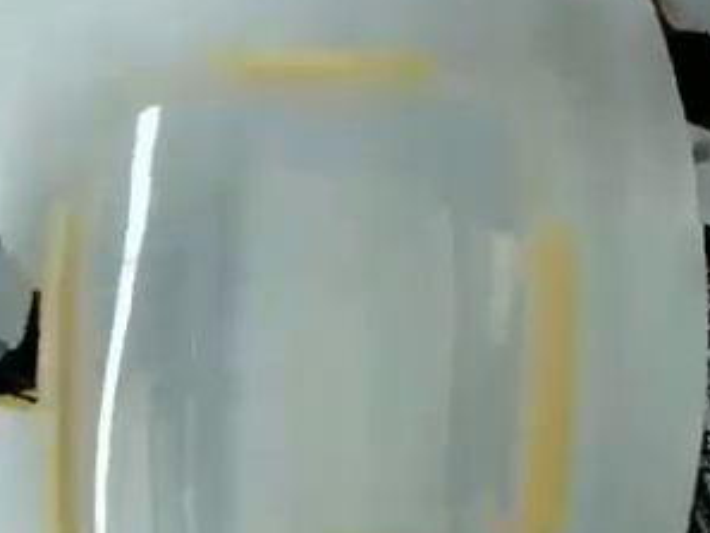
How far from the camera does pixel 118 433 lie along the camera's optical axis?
186 mm

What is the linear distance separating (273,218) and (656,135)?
214 millimetres

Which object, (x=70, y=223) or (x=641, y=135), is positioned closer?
(x=70, y=223)

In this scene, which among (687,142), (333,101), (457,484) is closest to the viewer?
(457,484)

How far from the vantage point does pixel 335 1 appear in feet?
0.76

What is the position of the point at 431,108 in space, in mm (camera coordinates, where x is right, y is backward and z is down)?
(36, -225, -73)

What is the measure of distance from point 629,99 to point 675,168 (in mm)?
45

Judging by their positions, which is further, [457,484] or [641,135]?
[641,135]

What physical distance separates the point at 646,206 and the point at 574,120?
57 mm

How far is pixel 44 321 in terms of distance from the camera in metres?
0.19

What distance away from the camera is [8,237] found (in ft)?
0.64

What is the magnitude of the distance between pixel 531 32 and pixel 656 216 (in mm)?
116

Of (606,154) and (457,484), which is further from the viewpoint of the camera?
(606,154)

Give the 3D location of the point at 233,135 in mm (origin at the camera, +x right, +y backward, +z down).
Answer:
(-52, -212, -59)

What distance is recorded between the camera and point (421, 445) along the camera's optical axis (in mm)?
199

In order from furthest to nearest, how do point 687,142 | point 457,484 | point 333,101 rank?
point 687,142 → point 333,101 → point 457,484

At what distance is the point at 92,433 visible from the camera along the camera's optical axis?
18.4cm

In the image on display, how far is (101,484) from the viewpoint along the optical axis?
18.1 centimetres

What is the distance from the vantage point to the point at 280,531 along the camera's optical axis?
0.19m

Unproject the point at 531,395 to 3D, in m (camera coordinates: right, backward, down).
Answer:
(0.079, -0.208, 0.054)

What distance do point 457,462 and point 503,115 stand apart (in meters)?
0.16

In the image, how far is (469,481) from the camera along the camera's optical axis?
199mm

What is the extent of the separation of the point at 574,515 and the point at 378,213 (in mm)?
167
